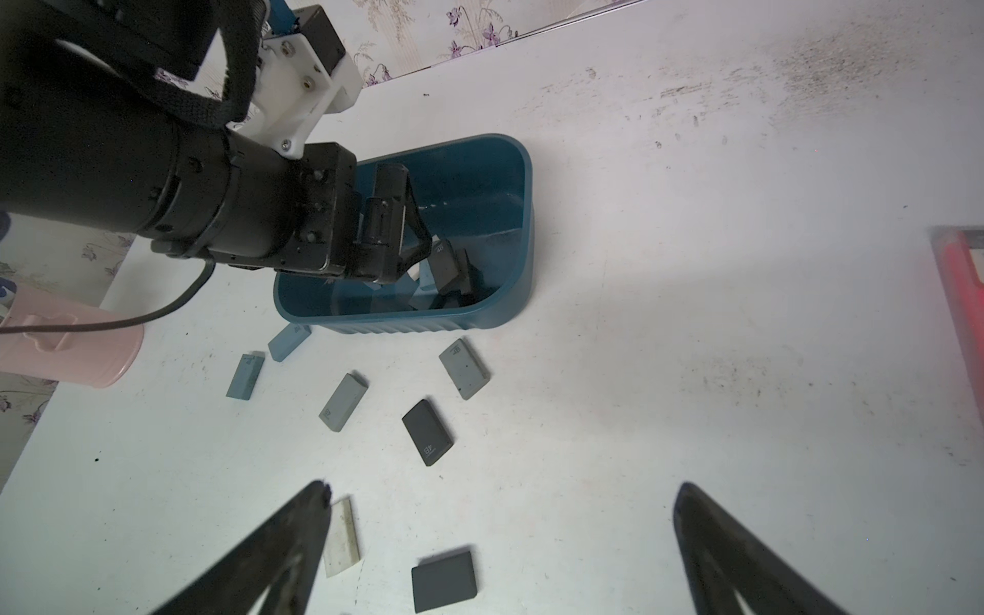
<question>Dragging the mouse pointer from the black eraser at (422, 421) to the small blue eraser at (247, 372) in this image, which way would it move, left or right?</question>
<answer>left</answer>
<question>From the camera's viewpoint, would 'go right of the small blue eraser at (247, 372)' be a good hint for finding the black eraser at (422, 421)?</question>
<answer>yes</answer>
